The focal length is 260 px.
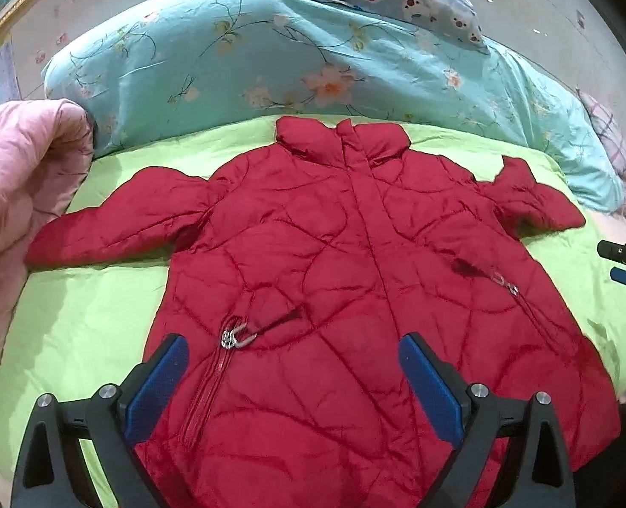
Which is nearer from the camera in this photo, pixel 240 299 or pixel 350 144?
pixel 240 299

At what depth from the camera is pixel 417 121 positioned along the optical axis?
0.545m

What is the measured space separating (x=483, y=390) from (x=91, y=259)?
44.6 cm

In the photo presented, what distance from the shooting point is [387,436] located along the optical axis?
0.168 meters

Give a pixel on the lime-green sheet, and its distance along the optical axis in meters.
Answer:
(93, 314), 0.247 meters

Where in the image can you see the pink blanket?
(12, 219)

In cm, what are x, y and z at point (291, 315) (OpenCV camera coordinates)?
(-1.9, 5.6, 23.4)

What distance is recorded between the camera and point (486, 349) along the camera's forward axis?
7.91 inches

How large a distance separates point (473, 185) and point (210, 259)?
41.6 centimetres

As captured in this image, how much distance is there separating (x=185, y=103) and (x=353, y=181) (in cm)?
38.5

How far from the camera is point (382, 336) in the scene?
225mm

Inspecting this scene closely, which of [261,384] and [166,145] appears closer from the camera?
[261,384]

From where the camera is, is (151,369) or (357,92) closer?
(151,369)

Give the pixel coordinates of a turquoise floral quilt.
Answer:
[263, 53]

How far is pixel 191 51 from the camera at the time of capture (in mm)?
356

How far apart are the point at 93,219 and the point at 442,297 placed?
51.7 centimetres

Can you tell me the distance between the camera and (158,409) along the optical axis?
0.069 meters

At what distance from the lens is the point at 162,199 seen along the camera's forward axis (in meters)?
0.296

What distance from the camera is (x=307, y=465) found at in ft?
0.472

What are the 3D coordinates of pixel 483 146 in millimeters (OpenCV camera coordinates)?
(454, -282, 545)
